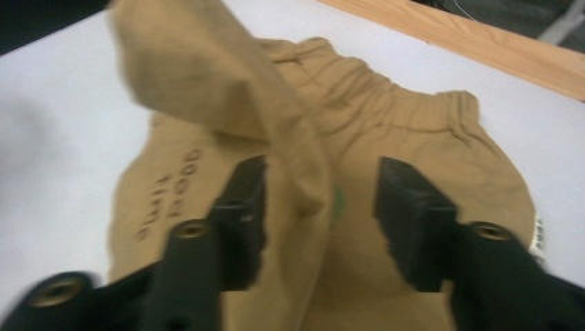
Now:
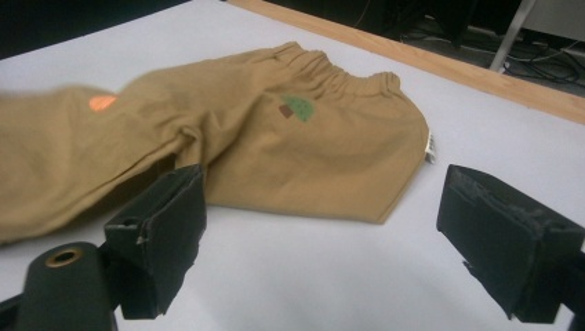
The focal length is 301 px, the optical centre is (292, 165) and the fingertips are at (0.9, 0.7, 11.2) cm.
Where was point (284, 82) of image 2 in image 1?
[308, 109]
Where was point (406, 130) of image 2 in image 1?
[496, 208]
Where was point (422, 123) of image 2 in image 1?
[523, 196]
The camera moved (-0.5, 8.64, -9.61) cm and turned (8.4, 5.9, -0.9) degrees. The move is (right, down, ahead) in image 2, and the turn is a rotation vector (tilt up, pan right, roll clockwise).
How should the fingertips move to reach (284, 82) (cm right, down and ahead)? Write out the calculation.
In image 1: (308, 109)
Lens distortion: small
With the camera's turn undone = (308, 109) rotated by (-8.4, -5.9, 0.9) degrees = (277, 154)
Parallax in y = 154 − 82 = 72 px
Pixels from centre = 154 − 165 = -11 px
Depth = (focal length × move down − pixels from centre × move ahead) / parallax = (301 × 8.64 − (-11) × (-9.61)) / 72 = (2600.64 − 105.71) / 72 = 2494.93 / 72 = 34.7 cm
Right of the camera = (x − centre x) × depth / focal length = (284 − 292) × 34.7 / 301 = -0.9 cm
Down from the camera = (y − centre y) × depth / focal length = (82 − 165) × 34.7 / 301 = -9.6 cm
Offset = (right, down, depth) − fingertips = (-0.9, -9.6, 34.7) − (0.9, 0.7, 11.2) = (-1.8, -10.3, 23.5) cm
Between the fingers? no
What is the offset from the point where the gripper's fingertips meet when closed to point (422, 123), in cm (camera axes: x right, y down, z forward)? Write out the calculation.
In image 1: (523, 196)
Lens distortion: small
With the camera's turn undone = (523, 196) rotated by (-8.4, -5.9, 0.9) degrees = (481, 241)
Parallax in y = 241 − 123 = 118 px
Pixels from centre = 241 − 165 = 76 px
Depth = (focal length × move down − pixels from centre × move ahead) / parallax = (301 × 8.64 − 76 × (-9.61)) / 118 = (2600.64 − (-730.36)) / 118 = 3331 / 118 = 28.2 cm
Right of the camera = (x − centre x) × depth / focal length = (422 − 292) × 28.2 / 301 = 12.2 cm
Down from the camera = (y − centre y) × depth / focal length = (123 − 165) × 28.2 / 301 = -3.9 cm
Offset = (right, down, depth) − fingertips = (12.2, -3.9, 28.2) − (0.9, 0.7, 11.2) = (11.3, -4.6, 17.0) cm
Between the fingers? no
